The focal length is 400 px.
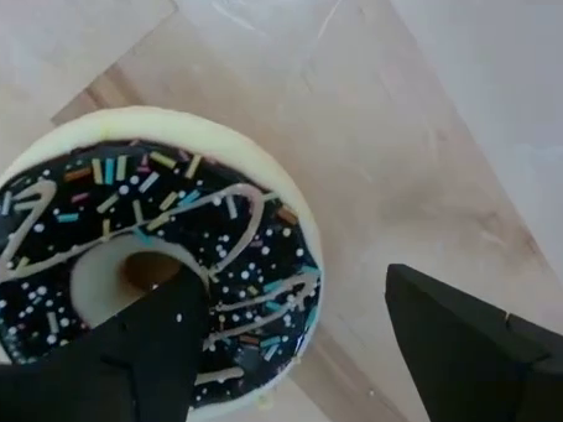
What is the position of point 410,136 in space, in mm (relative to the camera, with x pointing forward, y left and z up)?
(112, -35, 20)

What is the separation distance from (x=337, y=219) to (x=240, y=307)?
0.039 metres

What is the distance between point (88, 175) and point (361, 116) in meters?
0.070

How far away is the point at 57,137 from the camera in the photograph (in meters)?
0.078

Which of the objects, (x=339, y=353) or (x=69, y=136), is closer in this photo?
(x=69, y=136)

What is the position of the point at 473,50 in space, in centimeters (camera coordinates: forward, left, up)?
(10.8, -5.0, 4.2)

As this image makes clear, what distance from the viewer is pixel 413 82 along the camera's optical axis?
0.355 feet

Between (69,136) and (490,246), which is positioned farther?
(490,246)

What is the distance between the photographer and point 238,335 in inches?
3.76

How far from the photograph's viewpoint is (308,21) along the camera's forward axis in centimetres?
10.1

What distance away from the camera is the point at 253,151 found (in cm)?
8.9

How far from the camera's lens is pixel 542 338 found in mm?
67

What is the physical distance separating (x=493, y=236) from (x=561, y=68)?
1.94 inches

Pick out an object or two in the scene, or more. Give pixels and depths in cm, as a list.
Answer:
- brown-iced donut [155,271]: 9.9 cm

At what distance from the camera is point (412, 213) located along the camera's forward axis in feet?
0.386

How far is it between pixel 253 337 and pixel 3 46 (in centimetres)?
9.3

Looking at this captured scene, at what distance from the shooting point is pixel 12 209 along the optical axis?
7.6 cm

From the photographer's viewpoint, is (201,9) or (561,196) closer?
(201,9)
